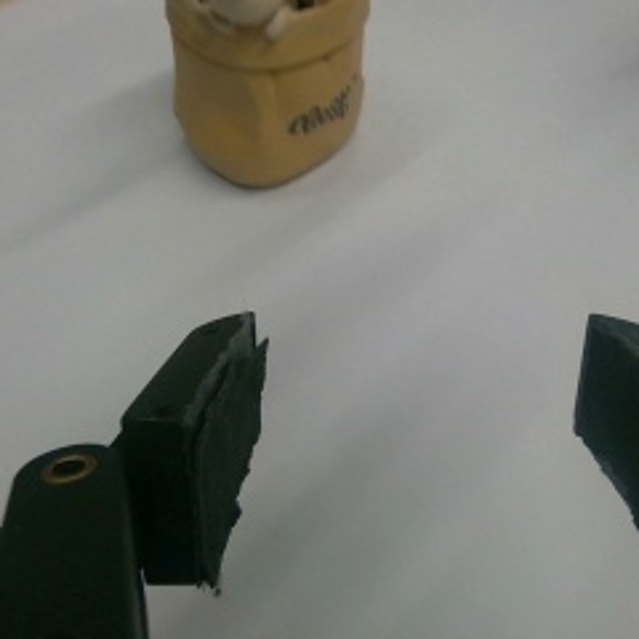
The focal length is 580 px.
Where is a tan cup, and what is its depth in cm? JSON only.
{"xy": [267, 86], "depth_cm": 21.9}
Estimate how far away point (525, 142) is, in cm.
29.7
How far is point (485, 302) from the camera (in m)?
0.242
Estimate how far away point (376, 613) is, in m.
0.176
